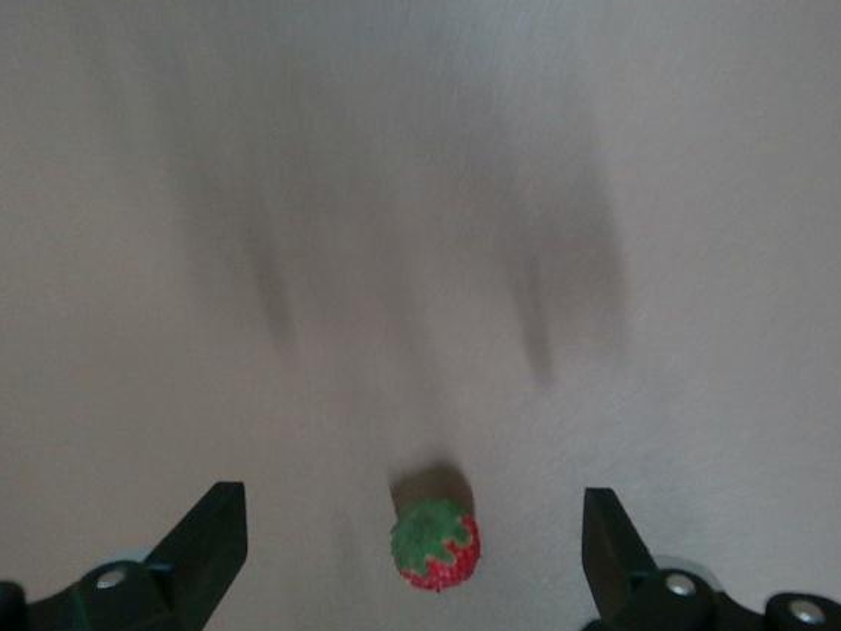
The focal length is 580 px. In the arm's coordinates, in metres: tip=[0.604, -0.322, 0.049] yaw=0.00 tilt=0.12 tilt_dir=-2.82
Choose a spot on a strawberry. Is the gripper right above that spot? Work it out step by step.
Strawberry: at (436, 536)
Spot straight below the gripper: (442, 447)
Gap right in the picture ~ 0.000 m
Gap up in the picture ~ -0.027 m
Picture right, in the arm's axes = (cos(yaw), sin(yaw)) = (cos(0.00), sin(0.00)) = (1.000, 0.000)
Picture up, in the arm's axes = (-sin(yaw), cos(yaw)) = (0.000, 1.000)
Move = gap right * picture right + gap up * picture up = 0.000 * (1.000, 0.000) + (-0.027) * (0.000, 1.000) = (0.000, -0.027) m
New position = tip + move = (0.604, -0.322) + (0.000, -0.027) = (0.604, -0.349) m
Length of the move = sqrt(0.000**2 + (-0.027)**2) = 0.027 m
Lined up (within 0.02 m)? 0.027 >= 0.02, so no
